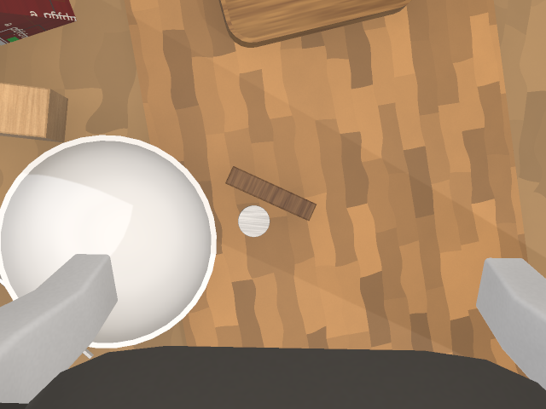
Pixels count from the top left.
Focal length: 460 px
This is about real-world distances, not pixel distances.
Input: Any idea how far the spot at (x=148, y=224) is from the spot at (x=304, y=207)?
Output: 97 millimeters
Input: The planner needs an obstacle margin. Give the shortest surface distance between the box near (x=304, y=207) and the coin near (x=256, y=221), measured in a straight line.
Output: 4 millimeters
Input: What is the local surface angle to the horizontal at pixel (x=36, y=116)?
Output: 0°
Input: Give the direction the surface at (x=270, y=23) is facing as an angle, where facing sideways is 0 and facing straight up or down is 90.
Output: 90°
